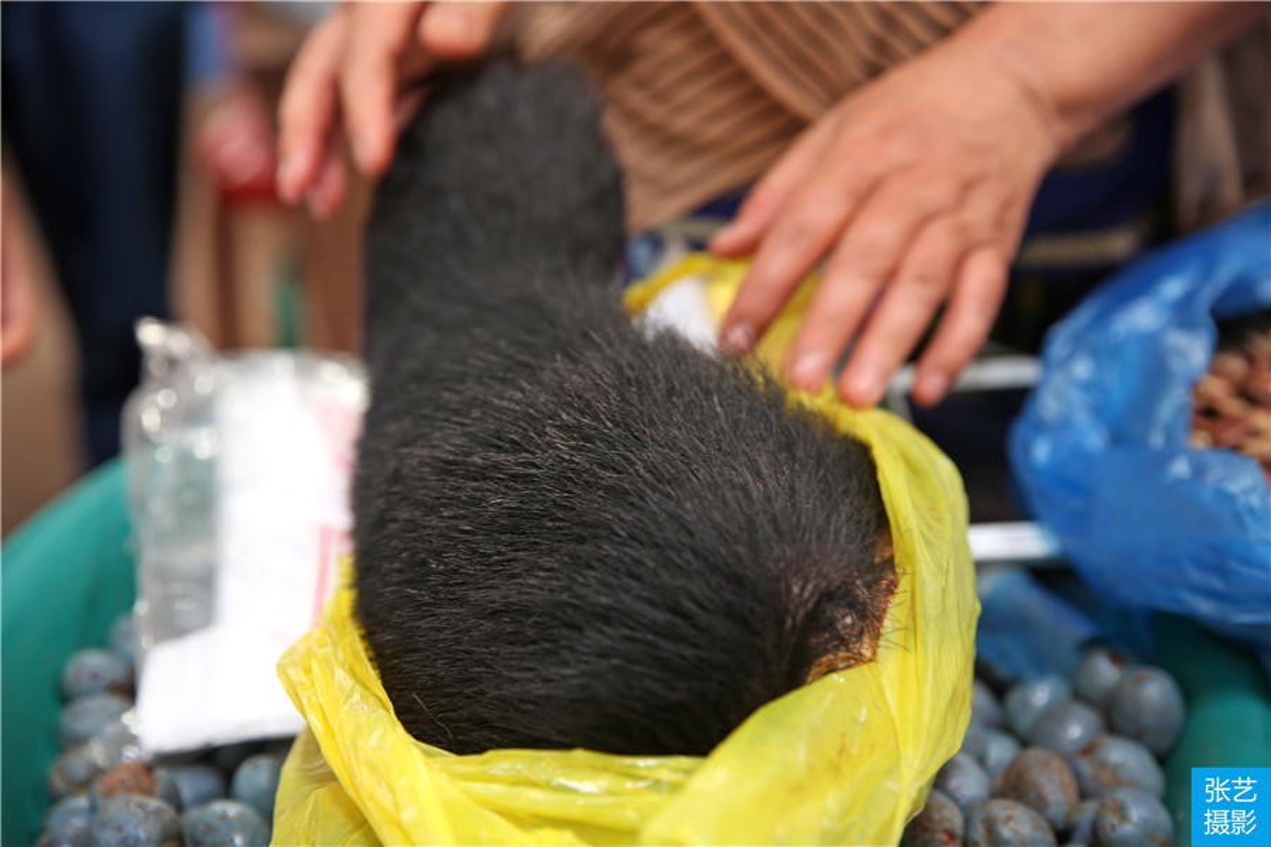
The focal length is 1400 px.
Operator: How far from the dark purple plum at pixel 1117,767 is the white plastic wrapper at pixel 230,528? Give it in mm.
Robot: about 389 millimeters
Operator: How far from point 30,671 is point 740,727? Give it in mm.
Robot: about 355 millimeters
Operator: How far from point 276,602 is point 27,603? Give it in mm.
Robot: about 119 millimeters
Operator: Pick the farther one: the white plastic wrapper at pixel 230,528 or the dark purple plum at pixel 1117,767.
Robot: the white plastic wrapper
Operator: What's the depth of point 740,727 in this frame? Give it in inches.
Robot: about 15.7 inches
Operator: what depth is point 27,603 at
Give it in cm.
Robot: about 61.8 centimeters
